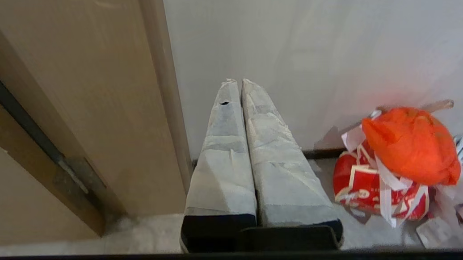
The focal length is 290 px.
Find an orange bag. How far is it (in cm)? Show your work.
Position in the image: (409, 138)
Edges: (397, 107), (425, 184)
Apparent size = √((425 - 397)² + (184 - 107)²) = 82 px
Real size ≈ 19.4 cm
Depth = focal length × real size / apparent size = 290 × 19.4 / 82 = 68.6 cm
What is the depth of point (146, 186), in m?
0.698
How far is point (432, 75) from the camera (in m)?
0.710
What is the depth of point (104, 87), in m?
0.438
